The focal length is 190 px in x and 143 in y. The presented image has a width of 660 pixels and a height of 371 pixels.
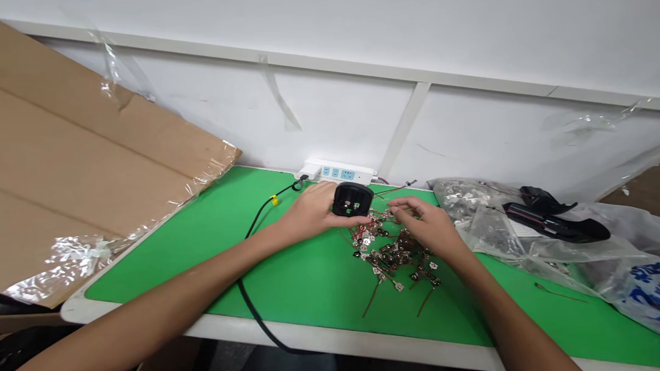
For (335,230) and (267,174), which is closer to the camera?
(335,230)

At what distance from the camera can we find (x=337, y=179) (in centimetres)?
50.4

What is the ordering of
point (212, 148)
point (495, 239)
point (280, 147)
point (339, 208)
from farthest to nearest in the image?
1. point (280, 147)
2. point (212, 148)
3. point (495, 239)
4. point (339, 208)

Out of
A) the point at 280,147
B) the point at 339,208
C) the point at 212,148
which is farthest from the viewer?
the point at 280,147

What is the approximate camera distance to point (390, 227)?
398 mm

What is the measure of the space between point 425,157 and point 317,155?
27.9 centimetres

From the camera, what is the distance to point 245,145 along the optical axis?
20.49 inches

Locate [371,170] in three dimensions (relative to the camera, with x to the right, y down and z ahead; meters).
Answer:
(0.105, -0.050, 0.480)

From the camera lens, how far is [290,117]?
425 mm

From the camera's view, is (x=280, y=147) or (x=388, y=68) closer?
(x=388, y=68)

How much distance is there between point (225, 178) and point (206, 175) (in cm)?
5.5

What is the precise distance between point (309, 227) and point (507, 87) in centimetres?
45.8

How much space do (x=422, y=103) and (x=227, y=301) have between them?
1.740ft

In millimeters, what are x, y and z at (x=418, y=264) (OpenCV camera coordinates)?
(153, 180, 338)

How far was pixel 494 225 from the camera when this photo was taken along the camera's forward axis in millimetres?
366

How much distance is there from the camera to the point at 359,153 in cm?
48.6

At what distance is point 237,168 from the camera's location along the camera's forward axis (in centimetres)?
51.7

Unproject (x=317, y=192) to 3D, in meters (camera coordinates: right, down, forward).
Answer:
(-0.018, 0.014, 0.305)

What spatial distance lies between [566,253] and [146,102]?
0.836 meters

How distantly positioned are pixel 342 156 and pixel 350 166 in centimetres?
4.5

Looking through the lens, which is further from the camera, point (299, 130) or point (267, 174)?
point (267, 174)

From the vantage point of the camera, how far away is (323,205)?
0.944 feet

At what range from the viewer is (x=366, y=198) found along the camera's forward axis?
27.0cm
